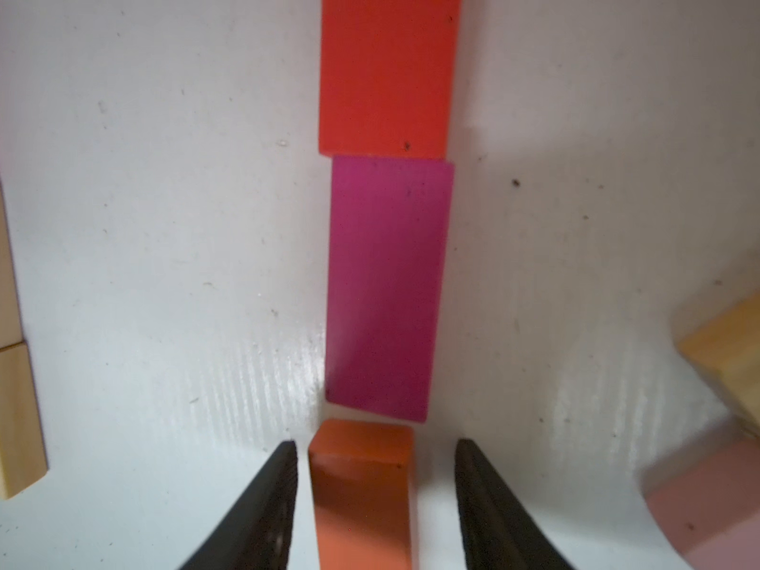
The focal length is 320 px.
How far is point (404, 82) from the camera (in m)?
0.07
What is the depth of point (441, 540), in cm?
10.5
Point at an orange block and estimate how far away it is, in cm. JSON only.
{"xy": [360, 494], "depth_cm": 9.0}
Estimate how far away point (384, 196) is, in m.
0.08
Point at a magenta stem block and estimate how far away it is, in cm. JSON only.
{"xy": [384, 286], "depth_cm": 8.5}
